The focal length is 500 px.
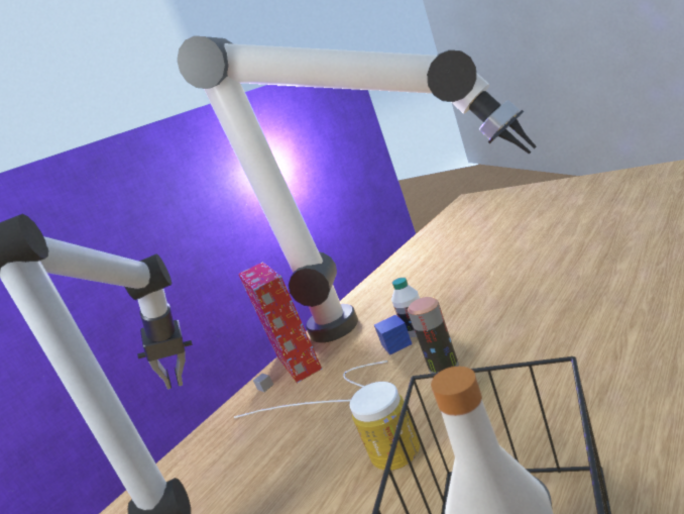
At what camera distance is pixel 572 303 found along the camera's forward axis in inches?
35.86

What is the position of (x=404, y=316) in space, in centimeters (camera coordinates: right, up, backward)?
(12.4, -11.9, -99.3)

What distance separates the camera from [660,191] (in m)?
1.22

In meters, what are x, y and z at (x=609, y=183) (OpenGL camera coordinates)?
(0.751, 0.205, -1.392)

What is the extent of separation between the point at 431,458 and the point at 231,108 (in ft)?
2.38

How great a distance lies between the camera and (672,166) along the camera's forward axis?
1.34m

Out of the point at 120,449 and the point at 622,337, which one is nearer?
the point at 120,449

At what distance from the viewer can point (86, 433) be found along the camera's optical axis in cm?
107.3

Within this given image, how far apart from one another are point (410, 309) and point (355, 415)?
0.708ft

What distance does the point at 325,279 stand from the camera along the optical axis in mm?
1071

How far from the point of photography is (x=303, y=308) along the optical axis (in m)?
1.56

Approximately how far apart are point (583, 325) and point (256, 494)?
59.5 cm

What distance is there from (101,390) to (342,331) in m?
0.60

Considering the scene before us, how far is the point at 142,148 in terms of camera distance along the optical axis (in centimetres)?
120.6

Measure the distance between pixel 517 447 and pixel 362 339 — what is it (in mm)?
469

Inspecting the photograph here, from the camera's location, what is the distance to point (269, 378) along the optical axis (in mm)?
1025

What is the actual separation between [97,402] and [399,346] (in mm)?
563

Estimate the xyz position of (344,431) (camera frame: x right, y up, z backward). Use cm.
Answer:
(0.5, -28.5, -80.9)

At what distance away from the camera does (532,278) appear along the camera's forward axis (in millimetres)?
1053
